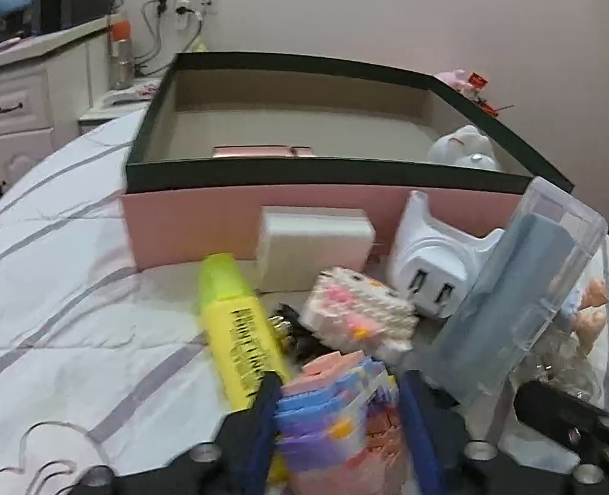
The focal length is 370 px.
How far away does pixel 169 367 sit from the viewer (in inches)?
5.36

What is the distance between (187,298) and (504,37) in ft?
5.168

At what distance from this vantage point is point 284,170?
164 millimetres

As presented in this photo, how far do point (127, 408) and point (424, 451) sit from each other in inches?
4.17

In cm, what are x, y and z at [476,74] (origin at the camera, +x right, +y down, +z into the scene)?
(66.8, -71.7, 126.5)

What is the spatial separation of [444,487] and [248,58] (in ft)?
1.206

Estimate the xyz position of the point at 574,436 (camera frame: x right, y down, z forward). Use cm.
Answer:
(8.6, 5.9, 8.4)

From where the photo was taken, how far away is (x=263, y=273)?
168 millimetres

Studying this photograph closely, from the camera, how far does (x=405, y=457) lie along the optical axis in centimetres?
9.6

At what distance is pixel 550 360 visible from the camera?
153 mm

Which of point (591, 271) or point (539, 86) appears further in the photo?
point (539, 86)

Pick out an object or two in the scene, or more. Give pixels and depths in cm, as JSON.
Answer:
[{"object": "bed", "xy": [64, 324], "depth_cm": 14.1}, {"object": "pastel block toy", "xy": [341, 432], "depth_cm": 8.7}, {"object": "yellow highlighter", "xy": [242, 336], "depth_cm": 13.9}]

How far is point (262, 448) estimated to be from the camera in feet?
0.266

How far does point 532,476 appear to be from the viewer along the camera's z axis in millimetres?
61

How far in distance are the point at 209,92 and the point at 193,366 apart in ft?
0.942

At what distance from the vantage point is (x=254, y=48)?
1.234 meters

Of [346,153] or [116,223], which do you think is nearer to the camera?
[116,223]

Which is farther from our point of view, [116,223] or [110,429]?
[116,223]
